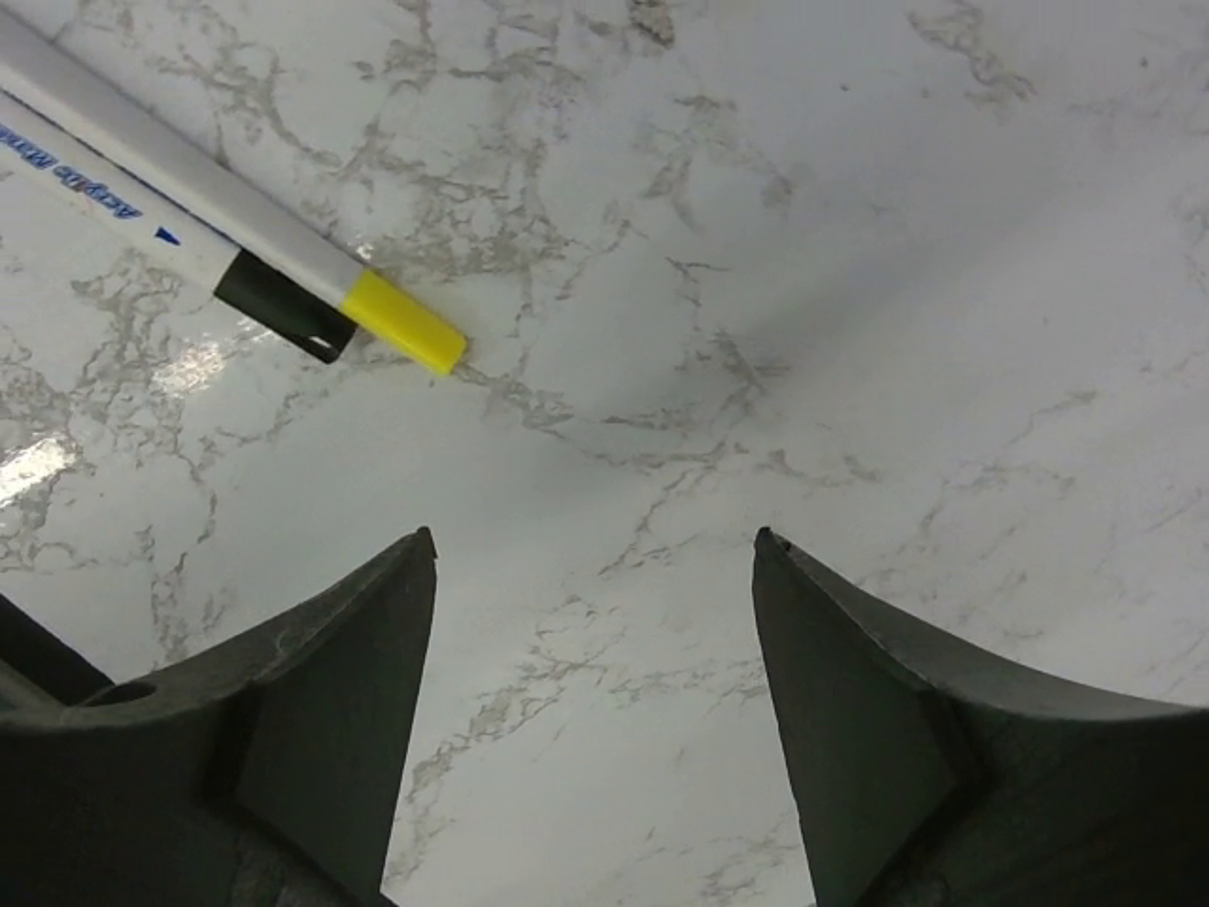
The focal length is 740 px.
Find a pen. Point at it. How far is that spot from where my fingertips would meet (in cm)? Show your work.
Where the fingertips would meet: pixel (591, 558), depth ~ 14.9 cm
Pen: pixel (40, 76), depth ~ 14.7 cm
Ahead = object depth - fingertip depth = 14.7 - 14.9 = -0.2 cm
Right of the fingertips ~ -11.1 cm
Down from the fingertips ~ -9.7 cm
Straight-line distance = sqrt(ahead**2 + right**2 + down**2) = sqrt((-0.2)**2 + (-11.1)**2 + (-9.7)**2) = 14.7 cm
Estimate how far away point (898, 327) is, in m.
0.208
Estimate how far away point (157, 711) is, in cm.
6.8
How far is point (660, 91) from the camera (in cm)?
17.1
